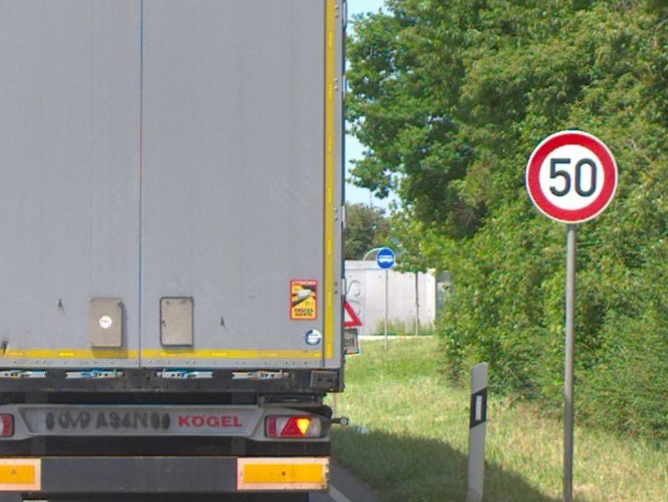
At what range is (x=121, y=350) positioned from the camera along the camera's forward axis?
61.9 feet

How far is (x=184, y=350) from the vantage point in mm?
18882

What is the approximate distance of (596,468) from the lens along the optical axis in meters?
26.7

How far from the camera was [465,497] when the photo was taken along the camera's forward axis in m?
23.3

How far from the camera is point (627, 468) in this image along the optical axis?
26.5 metres

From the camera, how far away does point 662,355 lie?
31.3 m

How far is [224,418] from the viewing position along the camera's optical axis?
62.1 ft

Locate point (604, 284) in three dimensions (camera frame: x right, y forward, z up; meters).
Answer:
(2.89, 33.87, -0.37)

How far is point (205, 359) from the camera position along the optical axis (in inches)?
744

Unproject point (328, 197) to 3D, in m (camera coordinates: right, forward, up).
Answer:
(-0.04, 18.96, 0.32)

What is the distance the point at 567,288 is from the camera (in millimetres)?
40446
